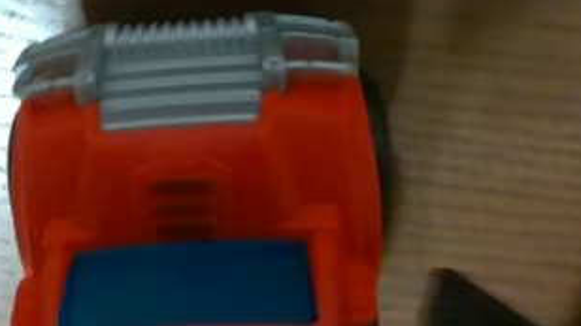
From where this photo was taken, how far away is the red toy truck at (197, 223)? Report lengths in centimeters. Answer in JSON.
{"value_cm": 8.3}
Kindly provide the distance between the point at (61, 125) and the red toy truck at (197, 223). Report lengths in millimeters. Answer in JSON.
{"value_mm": 24}
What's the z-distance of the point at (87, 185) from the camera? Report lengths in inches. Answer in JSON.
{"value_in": 3.2}
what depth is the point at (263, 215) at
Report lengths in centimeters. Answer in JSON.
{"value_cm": 8.4}
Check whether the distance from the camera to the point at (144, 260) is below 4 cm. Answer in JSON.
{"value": false}
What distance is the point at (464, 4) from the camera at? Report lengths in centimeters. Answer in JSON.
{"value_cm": 11.8}
